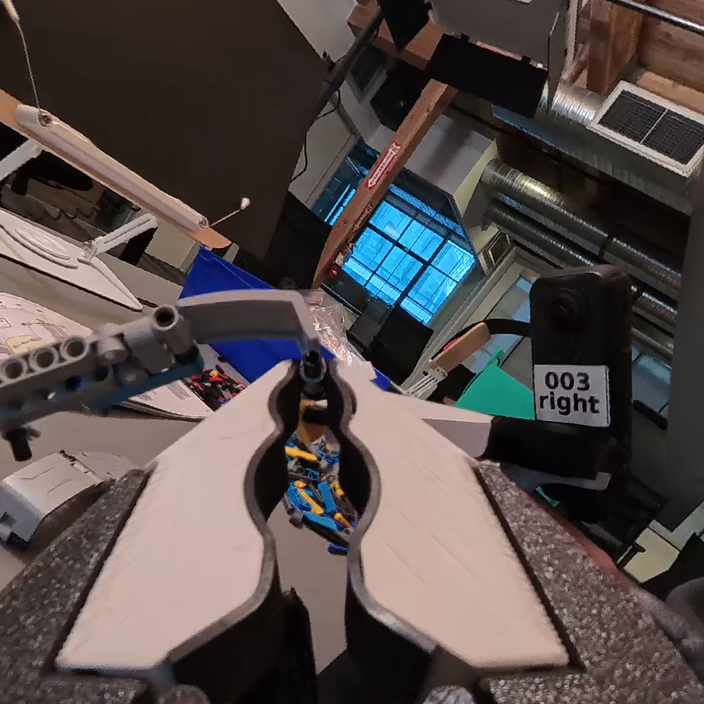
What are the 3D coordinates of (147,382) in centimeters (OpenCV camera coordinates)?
(-5.7, 0.9, 14.0)

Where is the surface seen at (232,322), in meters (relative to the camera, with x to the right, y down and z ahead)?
(-0.033, -0.006, 0.139)

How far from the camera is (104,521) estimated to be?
78 millimetres

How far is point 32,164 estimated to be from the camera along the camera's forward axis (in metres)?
2.356

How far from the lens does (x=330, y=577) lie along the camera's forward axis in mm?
360

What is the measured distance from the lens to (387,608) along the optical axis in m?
0.067

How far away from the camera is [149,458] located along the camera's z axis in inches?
13.64

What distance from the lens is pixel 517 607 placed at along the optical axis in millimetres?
68

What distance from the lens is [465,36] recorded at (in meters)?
1.007

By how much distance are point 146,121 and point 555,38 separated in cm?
59.0

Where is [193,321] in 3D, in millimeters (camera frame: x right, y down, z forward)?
(-43, -7, 137)

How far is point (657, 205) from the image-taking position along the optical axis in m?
5.149

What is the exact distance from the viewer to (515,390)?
1.551 meters
